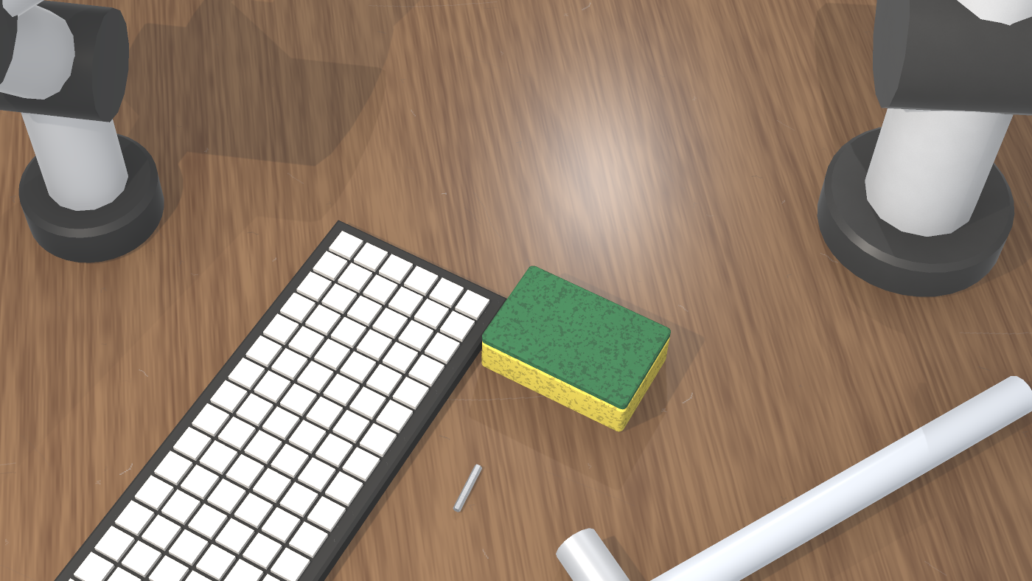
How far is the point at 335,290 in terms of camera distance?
1.03m

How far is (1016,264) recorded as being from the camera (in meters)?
1.07

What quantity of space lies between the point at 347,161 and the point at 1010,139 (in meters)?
0.47

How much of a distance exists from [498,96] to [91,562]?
44.0 cm

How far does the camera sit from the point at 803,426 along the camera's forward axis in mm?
997

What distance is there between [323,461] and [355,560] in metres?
0.06

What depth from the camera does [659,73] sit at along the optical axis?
3.827 ft

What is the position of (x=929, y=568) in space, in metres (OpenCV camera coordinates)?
(0.242, 0.163, 0.943)

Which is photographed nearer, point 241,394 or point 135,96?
point 241,394

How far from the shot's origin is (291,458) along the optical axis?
957mm

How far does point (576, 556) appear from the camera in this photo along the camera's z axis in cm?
91.6

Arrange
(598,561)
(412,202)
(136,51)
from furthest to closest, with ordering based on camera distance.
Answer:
(136,51) > (412,202) > (598,561)

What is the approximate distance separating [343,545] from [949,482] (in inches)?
14.44

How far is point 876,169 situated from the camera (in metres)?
1.03

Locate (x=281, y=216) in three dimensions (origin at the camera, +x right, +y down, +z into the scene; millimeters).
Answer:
(-158, -50, 1083)

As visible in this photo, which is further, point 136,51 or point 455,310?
point 136,51

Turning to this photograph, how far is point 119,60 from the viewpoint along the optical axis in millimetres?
972
